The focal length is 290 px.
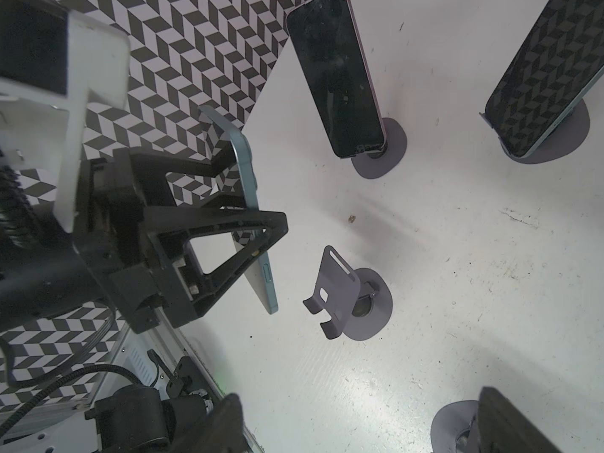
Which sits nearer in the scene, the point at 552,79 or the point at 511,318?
the point at 552,79

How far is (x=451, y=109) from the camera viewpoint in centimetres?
35.3

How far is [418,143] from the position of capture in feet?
1.20

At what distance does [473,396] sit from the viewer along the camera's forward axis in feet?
0.85

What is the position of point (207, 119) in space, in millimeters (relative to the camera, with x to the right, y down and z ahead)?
(-60, -65, 202)

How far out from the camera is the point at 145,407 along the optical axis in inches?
15.48

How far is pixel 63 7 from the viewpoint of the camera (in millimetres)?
135

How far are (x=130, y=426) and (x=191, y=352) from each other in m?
0.14

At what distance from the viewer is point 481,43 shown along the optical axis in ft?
1.16

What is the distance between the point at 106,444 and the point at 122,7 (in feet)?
1.79

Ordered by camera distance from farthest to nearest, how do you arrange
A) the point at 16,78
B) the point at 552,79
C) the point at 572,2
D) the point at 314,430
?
the point at 314,430 > the point at 552,79 > the point at 572,2 > the point at 16,78

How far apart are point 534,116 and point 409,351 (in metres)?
0.26

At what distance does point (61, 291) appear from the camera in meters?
0.17

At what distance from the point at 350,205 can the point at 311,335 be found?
0.18 meters

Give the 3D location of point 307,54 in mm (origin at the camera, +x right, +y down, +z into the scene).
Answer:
(9, -166, 308)

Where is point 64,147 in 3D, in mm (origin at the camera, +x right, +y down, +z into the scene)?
(-105, -32, 145)

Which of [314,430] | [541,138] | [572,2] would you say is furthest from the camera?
[314,430]

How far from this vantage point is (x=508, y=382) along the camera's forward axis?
9.67 inches

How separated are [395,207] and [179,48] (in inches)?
17.46

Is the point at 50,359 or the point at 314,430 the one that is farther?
the point at 50,359

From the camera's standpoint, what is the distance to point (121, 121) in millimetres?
526

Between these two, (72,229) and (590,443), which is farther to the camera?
(590,443)

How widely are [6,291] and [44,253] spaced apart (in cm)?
2.3
